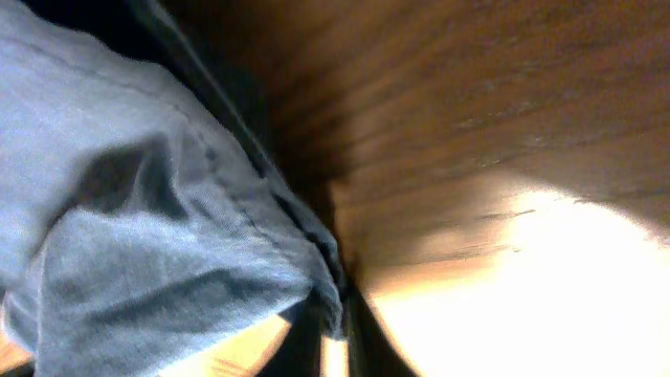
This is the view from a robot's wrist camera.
Estimate the distance between the camera and point 433,230. Say it as you would aloud.
=> Seven centimetres
Estimate the distance between the camera and point 486,76. Say it as you would aloud.
=> Five centimetres
Estimate the distance between the camera and point 198,281. Say it as you would aloud.
=> Eleven centimetres
Estimate the distance between the camera and point 590,306. Say it as you would aloud.
=> Seven centimetres
Estimate the distance between the camera and point 345,179. Say it as you would aloud.
=> Seven centimetres
Estimate the distance between the camera and point 187,270. Say it as you would aloud.
=> Eleven centimetres
Range to point 507,269? Say it as you would aloud.
=> Seven centimetres
Using depth, how far is point 198,281 from point 345,179? Say it as you would aloud.
=> Seven centimetres
